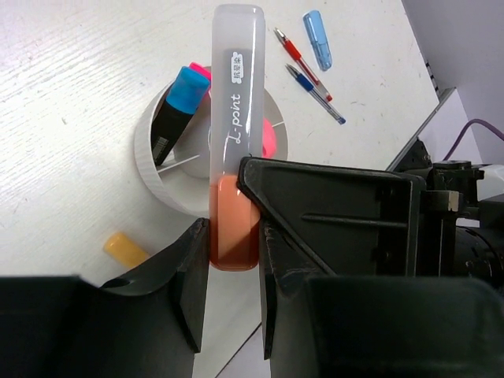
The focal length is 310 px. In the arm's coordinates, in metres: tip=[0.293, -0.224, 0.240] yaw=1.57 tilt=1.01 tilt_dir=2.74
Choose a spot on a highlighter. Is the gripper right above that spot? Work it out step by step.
Highlighter: at (239, 27)
Spot straight below the gripper: (234, 226)
Offset right in the image ≈ -0.009 m
Offset up in the image ≈ 0.086 m
Image right, in the arm's axes = (cos(yaw), sin(yaw)) = (cos(1.57), sin(1.57)) = (0.001, 1.000)
Image up, in the arm's axes = (-sin(yaw), cos(yaw)) = (-1.000, 0.001)
Move = offset right * image right + offset up * image up = -0.009 * (0.001, 1.000) + 0.086 * (-1.000, 0.001) = (-0.086, -0.009) m
Goal = tip + move = (0.293, -0.224) + (-0.086, -0.009) = (0.207, -0.233) m
Length of the move = sqrt((-0.086)^2 + (-0.009)^2) = 0.086 m
Lined up (within 0.02 m)? 0.086 >= 0.02, so no
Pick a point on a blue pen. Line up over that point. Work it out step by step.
Blue pen: at (300, 78)
Spot straight below the gripper: (234, 226)
Offset right in the image ≈ 0.230 m
Offset up in the image ≈ 0.187 m
Image right, in the arm's axes = (cos(yaw), sin(yaw)) = (cos(1.57), sin(1.57)) = (0.001, 1.000)
Image up, in the arm's axes = (-sin(yaw), cos(yaw)) = (-1.000, 0.001)
Move = offset right * image right + offset up * image up = 0.230 * (0.001, 1.000) + 0.187 * (-1.000, 0.001) = (-0.187, 0.230) m
Goal = tip + move = (0.293, -0.224) + (-0.187, 0.230) = (0.106, 0.006) m
Length of the move = sqrt((-0.187)^2 + 0.230^2) = 0.296 m
Lined up before moving (within 0.02 m)? 0.296 >= 0.02, so no
